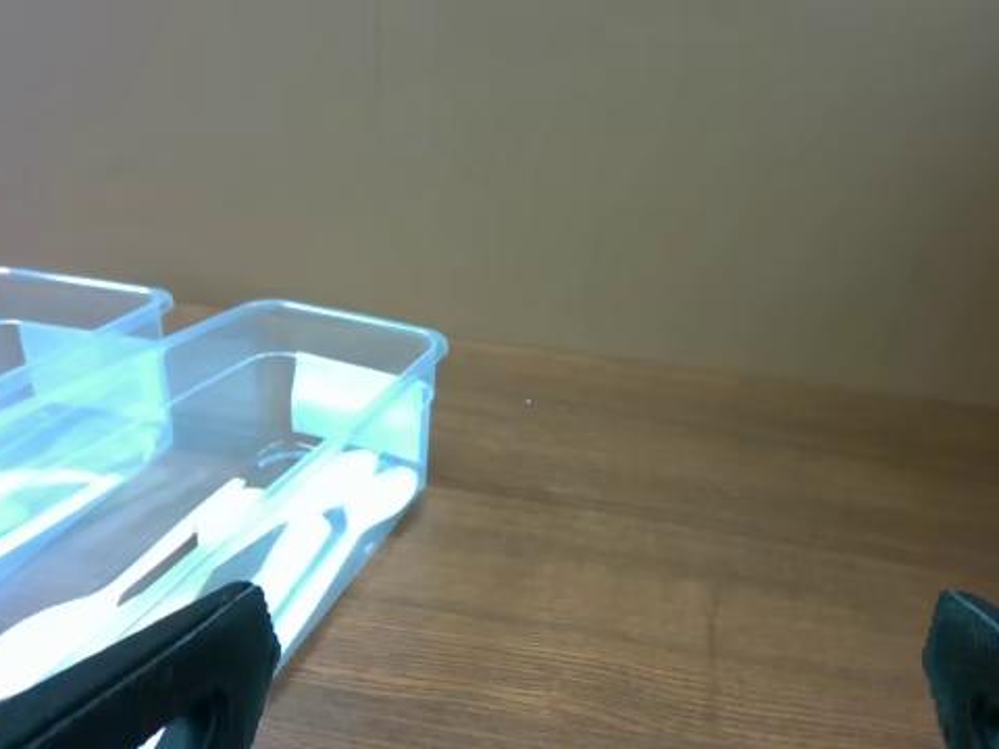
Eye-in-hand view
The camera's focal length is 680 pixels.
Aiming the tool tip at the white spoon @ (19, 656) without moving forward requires 25 cm to the left and 16 cm down.
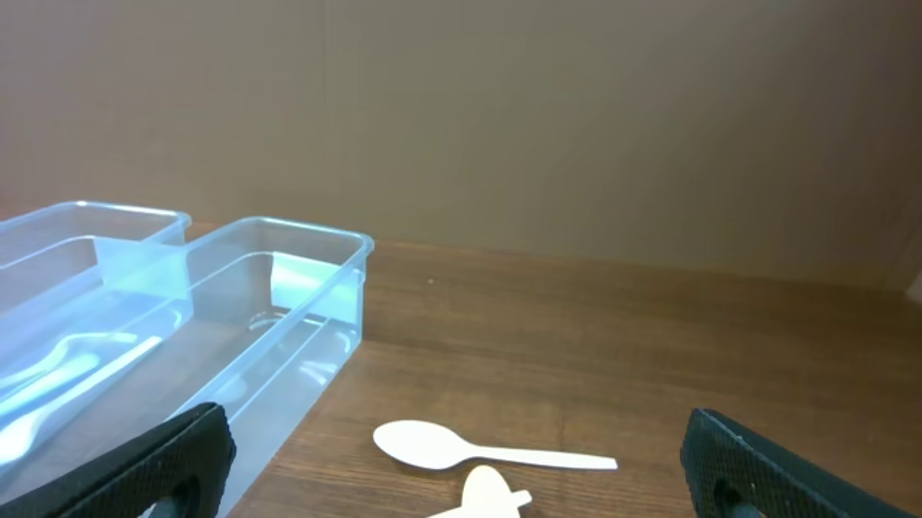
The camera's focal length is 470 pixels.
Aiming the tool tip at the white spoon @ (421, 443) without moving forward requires 2 cm to the left and 17 cm down.
